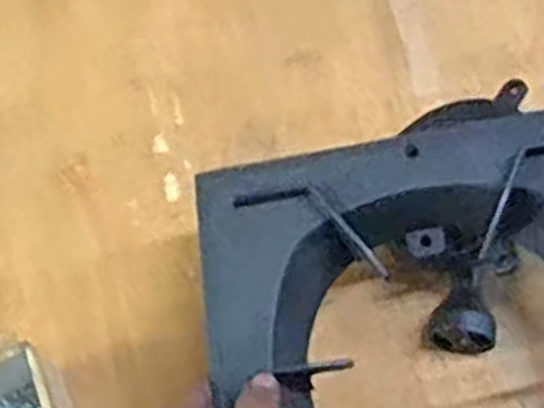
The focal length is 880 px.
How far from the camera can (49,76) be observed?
785mm

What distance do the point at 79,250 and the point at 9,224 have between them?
0.213 feet

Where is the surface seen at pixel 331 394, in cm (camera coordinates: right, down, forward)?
(4.3, 13.8, 62.8)

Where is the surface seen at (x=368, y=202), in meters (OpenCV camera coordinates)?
(0.064, -0.001, 0.588)

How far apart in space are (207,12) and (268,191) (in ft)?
0.900

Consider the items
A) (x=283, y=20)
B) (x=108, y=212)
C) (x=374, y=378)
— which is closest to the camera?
(x=374, y=378)

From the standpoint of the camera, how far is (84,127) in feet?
2.493

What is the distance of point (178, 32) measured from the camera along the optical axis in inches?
31.50

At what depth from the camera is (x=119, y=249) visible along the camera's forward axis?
2.319 ft

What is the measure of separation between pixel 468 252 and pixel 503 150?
0.072 m

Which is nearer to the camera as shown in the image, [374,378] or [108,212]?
[374,378]

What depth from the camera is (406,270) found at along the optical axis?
2.180 ft

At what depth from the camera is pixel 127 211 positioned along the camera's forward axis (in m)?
0.721

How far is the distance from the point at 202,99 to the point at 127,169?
0.089 meters

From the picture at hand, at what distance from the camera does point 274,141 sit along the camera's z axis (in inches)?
28.79

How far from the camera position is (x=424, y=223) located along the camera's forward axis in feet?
1.956

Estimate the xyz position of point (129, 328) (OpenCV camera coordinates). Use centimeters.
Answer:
(-10.9, 9.6, 67.2)

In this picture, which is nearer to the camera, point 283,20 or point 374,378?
point 374,378

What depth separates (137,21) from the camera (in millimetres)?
807

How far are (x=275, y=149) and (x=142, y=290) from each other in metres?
0.159

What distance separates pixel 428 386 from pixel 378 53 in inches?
11.82

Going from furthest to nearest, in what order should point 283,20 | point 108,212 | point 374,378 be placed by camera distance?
1. point 283,20
2. point 108,212
3. point 374,378
